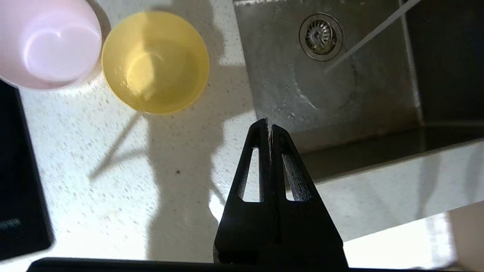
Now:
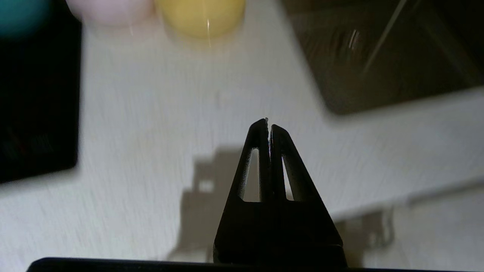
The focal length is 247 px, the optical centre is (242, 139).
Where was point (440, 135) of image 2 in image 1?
[348, 208]
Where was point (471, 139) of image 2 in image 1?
[366, 210]
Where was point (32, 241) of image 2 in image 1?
out of view
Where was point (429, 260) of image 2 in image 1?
out of view
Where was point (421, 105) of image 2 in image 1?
[342, 181]
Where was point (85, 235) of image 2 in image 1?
out of view
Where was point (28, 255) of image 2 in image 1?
out of view
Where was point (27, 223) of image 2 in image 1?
out of view
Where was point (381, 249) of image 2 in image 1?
out of view
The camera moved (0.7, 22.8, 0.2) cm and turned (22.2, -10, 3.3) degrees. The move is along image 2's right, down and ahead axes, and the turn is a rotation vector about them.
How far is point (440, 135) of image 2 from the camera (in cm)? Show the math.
In image 1: (348, 208)
Lens distortion: small
Corrected for the turn = (348, 208) rotated by (-22.2, 10, -3.3) degrees = (446, 337)
Disparity in y = 337 − 135 = 202 px
Pixels from centre = 337 − 139 = 198 px
Depth = (focal length × move down − pixels from centre × move ahead) ÷ disparity = (247 × 22.8 − 198 × 0.2) ÷ 202 = (5631.6 − 39.6) ÷ 202 = 5592 ÷ 202 = 27.7 cm
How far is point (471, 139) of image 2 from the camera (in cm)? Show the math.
In image 1: (366, 210)
Lens distortion: small
Corrected for the turn = (366, 210) rotated by (-22.2, 10, -3.3) degrees = (475, 341)
Disparity in y = 341 − 139 = 202 px
Pixels from centre = 341 − 139 = 202 px
Depth = (focal length × move down − pixels from centre × move ahead) ÷ disparity = (247 × 22.8 − 202 × 0.2) ÷ 202 = (5631.6 − 40.4) ÷ 202 = 5591.2 ÷ 202 = 27.7 cm
